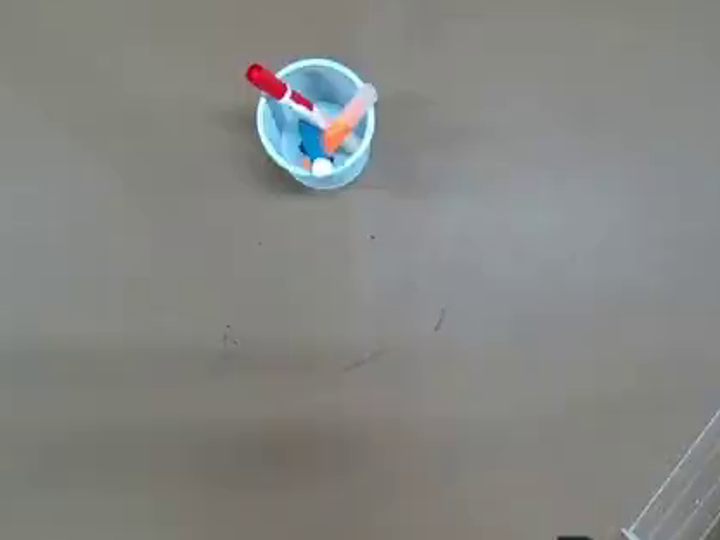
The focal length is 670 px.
Give me the depth of point (160, 153). Give it in millimeters.

~629 millimetres

camera to point (623, 244) distance pls
Give it in millimeters.

~604 millimetres

In this picture, how far from the camera is point (125, 424) (millimeters)?

~625 millimetres

What's the as-the-crow-flies distance from point (523, 437) to point (125, 424) (millimeters)?

~368 millimetres

